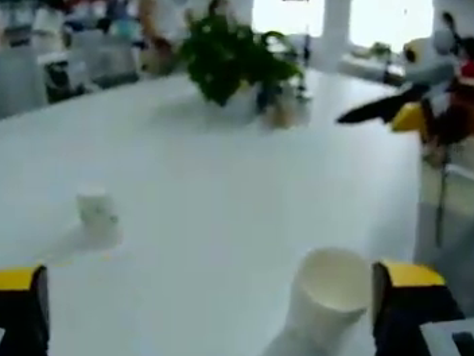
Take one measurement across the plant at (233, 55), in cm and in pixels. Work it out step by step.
Physical size ≈ 30.1 cm
Edge pixels: (188, 73), (284, 36)
Size in pixels = sqrt((284 - 188)^2 + (73 - 36)^2) = 103 px
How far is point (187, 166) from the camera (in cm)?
59.4
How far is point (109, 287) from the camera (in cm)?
30.8
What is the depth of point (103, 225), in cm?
36.5
